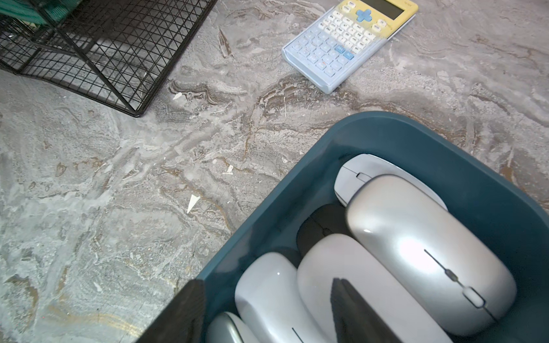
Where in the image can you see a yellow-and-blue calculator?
[348, 37]

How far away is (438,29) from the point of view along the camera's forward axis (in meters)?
0.277

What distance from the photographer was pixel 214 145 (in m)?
0.244

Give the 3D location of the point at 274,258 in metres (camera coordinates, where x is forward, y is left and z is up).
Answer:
(0.187, 0.000, -0.069)

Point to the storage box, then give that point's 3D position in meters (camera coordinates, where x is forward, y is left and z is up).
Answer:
(496, 190), at (0.152, -0.151, -0.012)

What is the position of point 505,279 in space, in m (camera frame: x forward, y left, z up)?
(0.144, -0.147, -0.064)

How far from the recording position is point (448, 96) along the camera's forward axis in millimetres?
246

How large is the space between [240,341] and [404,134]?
0.604 feet

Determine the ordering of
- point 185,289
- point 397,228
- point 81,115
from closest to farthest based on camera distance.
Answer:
point 185,289 < point 397,228 < point 81,115

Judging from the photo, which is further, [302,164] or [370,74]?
[370,74]

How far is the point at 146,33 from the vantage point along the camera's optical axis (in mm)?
306

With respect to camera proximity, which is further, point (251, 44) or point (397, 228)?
point (251, 44)

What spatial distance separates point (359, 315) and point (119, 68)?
1.202 feet

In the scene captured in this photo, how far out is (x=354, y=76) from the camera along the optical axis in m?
0.262

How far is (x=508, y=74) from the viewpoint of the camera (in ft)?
0.818

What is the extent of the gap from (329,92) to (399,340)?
0.226 m

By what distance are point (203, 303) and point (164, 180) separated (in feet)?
0.542

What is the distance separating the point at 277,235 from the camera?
20.5 cm

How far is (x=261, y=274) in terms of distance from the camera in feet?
0.595
